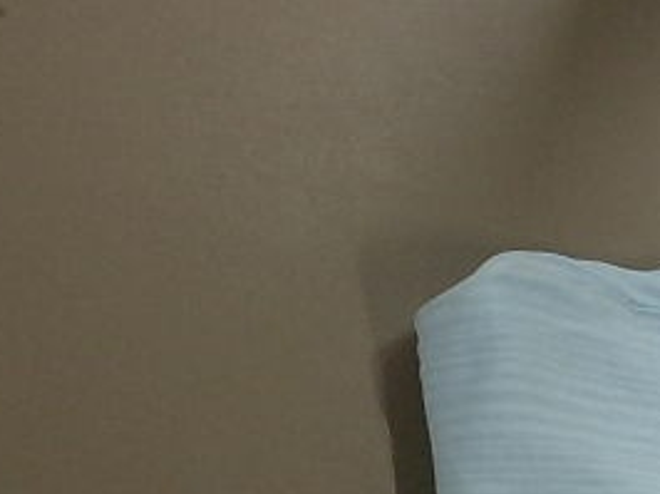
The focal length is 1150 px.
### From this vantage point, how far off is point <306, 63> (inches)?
15.1 in

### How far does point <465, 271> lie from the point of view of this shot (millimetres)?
371 mm

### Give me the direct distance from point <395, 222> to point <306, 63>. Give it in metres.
0.061 m

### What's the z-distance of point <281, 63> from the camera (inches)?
15.0 in

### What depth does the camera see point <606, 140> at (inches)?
16.3 in

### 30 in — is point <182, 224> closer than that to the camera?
yes

